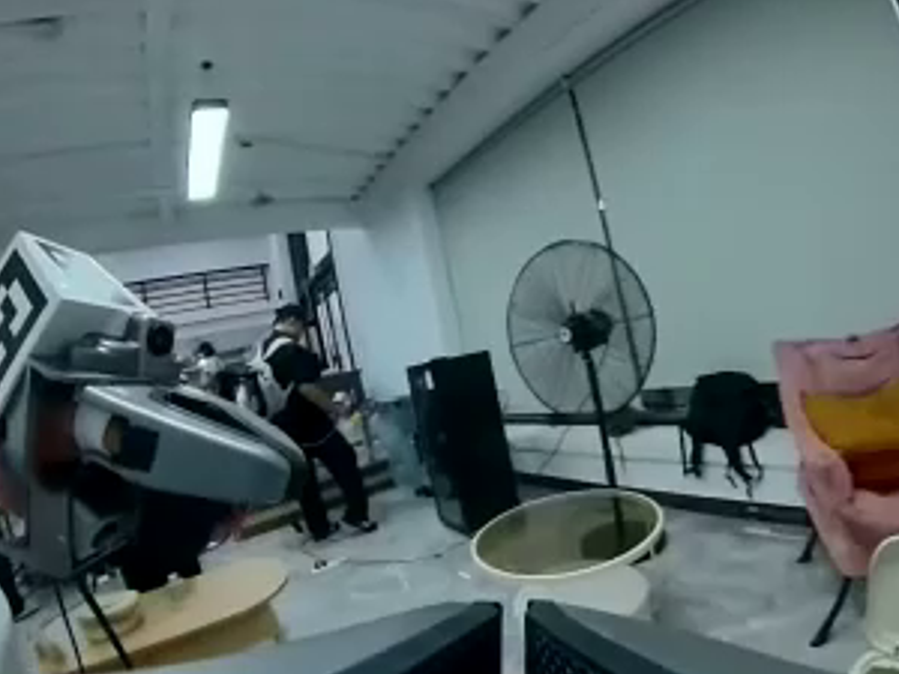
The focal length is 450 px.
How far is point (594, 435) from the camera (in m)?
2.67
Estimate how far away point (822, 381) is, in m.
1.44
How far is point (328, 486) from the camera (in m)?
3.25
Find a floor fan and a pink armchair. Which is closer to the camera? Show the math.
Floor fan: at (582, 331), depth ≈ 190.2 cm
Pink armchair: at (840, 366), depth ≈ 143.3 cm
Compare the depths: 143.3 < 190.2
Closer to the camera: pink armchair
